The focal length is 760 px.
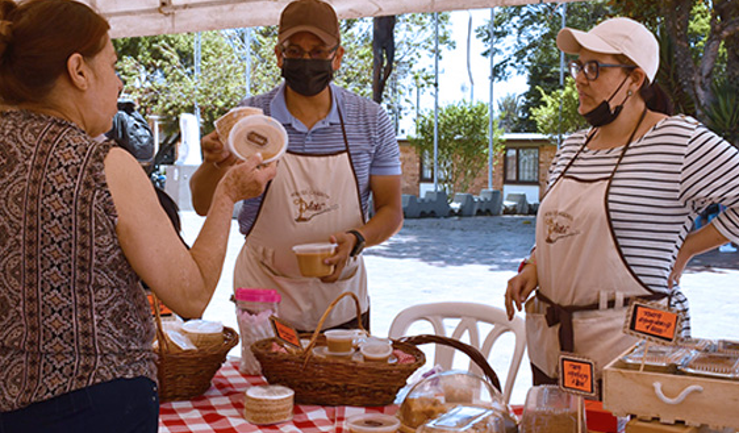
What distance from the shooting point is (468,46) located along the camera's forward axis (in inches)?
668

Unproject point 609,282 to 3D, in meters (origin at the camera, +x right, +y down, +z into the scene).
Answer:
(0.71, 0.19, 2.24)

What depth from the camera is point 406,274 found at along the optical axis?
989cm

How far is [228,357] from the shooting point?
2.53 metres

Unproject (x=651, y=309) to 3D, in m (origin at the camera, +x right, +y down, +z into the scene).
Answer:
(0.55, 0.18, 1.48)

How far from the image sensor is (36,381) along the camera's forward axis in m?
1.37

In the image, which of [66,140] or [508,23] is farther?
[508,23]

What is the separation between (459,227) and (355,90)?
32.9ft

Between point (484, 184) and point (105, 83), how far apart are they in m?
24.9

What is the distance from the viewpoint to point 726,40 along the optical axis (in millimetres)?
14456

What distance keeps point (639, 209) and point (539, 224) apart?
0.35 metres

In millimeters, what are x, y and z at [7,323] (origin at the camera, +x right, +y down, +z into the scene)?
(-654, 192, 1375)

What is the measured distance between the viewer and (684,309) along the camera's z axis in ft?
7.45

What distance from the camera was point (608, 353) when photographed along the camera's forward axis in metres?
2.22

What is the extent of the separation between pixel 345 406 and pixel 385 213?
0.85 meters

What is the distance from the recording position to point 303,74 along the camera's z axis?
98.7 inches

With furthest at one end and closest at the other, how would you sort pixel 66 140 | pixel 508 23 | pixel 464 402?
pixel 508 23 > pixel 464 402 > pixel 66 140

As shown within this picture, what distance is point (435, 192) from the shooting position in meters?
19.0

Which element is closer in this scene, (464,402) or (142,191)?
(142,191)

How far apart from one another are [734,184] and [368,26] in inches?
1006

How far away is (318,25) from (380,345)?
1070 millimetres

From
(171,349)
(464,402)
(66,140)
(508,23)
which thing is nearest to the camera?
(66,140)

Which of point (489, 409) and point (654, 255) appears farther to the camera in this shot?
point (654, 255)
